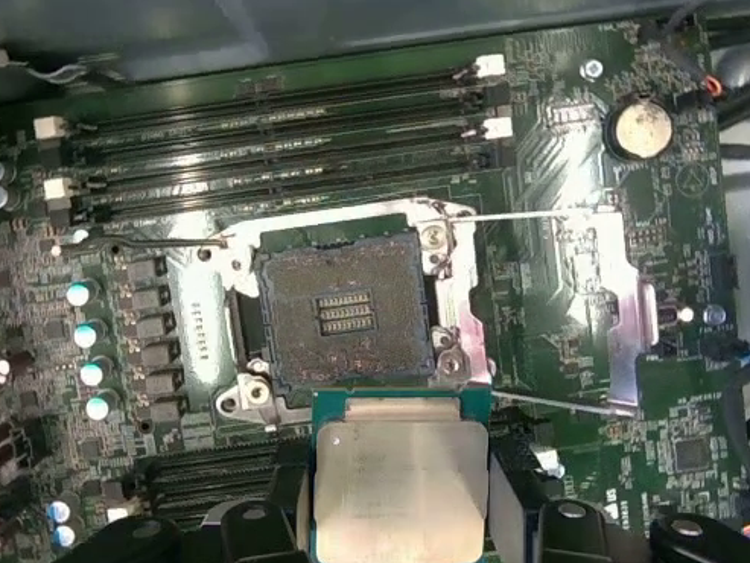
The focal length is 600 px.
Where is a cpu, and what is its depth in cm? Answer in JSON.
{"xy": [396, 480], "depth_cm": 14.4}
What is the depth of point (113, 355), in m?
0.221
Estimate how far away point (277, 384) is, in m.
0.218
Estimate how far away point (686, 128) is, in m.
0.219
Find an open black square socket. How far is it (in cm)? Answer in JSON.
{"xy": [346, 318], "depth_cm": 21.9}
